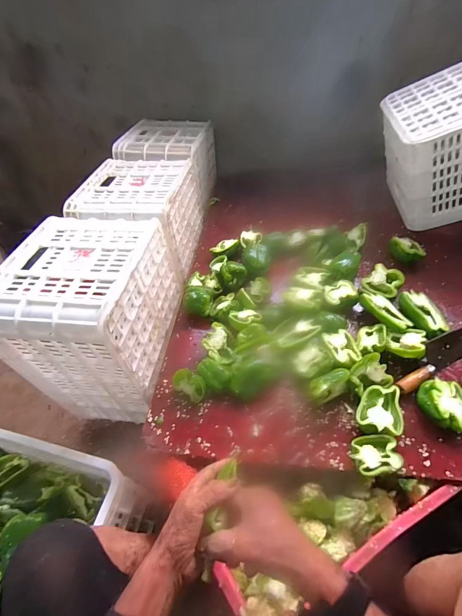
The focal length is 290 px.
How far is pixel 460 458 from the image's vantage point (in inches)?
20.20

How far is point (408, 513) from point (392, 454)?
0.292 ft

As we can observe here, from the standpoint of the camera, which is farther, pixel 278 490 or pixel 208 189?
pixel 208 189

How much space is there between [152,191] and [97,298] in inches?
15.98

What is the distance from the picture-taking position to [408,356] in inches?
23.69

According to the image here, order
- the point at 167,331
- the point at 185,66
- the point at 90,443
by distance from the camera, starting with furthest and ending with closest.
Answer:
1. the point at 185,66
2. the point at 90,443
3. the point at 167,331

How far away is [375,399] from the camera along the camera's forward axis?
570mm

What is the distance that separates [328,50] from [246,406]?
125.7 cm

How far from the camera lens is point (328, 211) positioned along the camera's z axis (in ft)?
3.462

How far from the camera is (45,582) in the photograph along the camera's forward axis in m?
0.307

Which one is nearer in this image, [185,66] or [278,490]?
[278,490]

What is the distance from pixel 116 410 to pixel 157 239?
470 millimetres

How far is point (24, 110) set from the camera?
1.216 meters

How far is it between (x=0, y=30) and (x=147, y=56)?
0.506 m

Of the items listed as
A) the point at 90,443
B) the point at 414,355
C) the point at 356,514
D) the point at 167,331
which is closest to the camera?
the point at 356,514

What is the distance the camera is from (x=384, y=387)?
0.580 metres

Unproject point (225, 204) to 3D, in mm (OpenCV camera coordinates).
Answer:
(-21, -402, 1143)

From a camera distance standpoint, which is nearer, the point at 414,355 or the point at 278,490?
the point at 278,490

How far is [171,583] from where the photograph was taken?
1.054 feet

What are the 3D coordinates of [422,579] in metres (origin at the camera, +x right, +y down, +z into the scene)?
(0.266, 0.378, 0.409)

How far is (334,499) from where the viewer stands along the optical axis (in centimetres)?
51.5

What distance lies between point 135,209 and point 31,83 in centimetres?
91.3

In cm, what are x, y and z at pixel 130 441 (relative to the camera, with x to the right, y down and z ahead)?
(-29.0, 38.6, 85.2)
